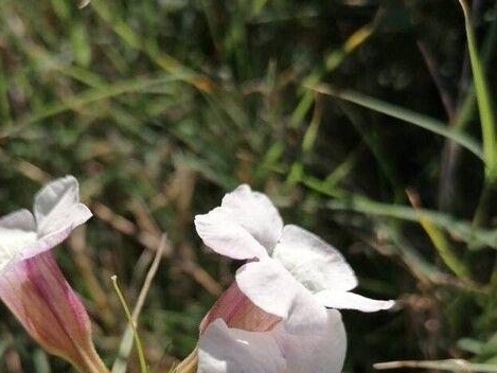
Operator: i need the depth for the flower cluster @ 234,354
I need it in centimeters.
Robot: 18.4 centimeters
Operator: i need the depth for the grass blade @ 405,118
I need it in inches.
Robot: 9.4 inches
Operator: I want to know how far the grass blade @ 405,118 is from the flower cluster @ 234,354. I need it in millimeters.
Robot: 77 millimeters
